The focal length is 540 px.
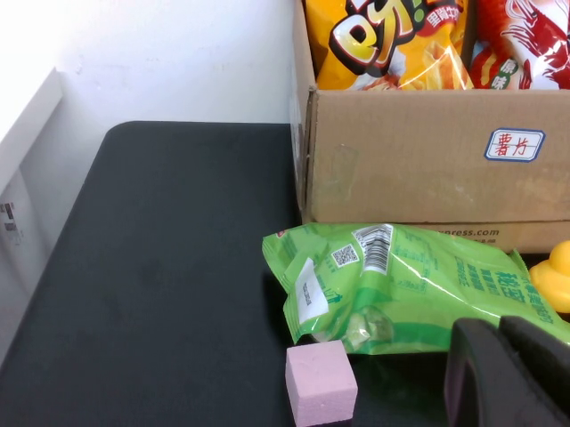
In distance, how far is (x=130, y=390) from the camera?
35.6cm

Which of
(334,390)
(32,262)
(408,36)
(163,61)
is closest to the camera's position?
(334,390)

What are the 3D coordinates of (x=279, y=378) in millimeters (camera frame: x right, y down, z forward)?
(-2, 107, 365)

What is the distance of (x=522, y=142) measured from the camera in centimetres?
37.9

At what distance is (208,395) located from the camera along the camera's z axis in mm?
354

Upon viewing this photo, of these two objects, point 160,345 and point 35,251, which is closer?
point 160,345

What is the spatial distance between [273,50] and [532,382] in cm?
54.2

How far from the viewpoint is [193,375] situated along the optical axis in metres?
0.36

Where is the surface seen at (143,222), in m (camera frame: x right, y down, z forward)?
(-0.124, 0.002, 0.486)

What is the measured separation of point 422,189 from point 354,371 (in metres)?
0.14

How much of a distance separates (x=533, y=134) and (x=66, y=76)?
48.5 centimetres

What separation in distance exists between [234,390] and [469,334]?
11.01 inches

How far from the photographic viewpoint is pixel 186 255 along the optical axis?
17.88 inches

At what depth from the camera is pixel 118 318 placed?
15.79 inches

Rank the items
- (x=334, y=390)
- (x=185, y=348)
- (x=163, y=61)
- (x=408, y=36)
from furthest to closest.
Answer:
(x=163, y=61), (x=408, y=36), (x=185, y=348), (x=334, y=390)

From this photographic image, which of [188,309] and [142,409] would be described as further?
[188,309]

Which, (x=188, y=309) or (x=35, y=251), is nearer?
(x=188, y=309)

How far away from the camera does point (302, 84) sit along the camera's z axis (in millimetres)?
405

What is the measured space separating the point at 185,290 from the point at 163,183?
0.489ft

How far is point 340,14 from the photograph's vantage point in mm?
471

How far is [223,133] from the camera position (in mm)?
608

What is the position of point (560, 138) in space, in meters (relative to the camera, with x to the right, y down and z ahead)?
(0.194, -0.057, 0.377)

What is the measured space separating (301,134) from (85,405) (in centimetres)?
24.2
